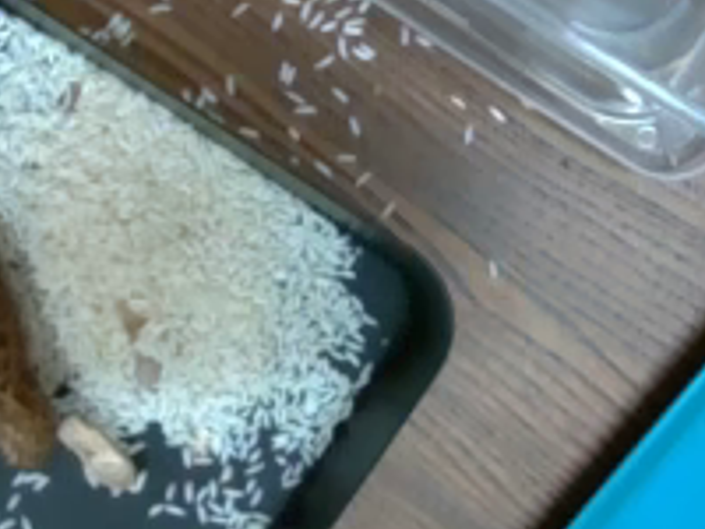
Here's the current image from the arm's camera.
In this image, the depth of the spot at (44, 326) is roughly 36.2 cm.
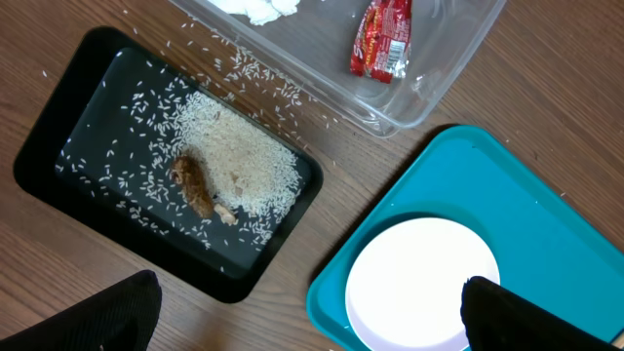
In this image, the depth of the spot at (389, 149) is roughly 36.8 cm.
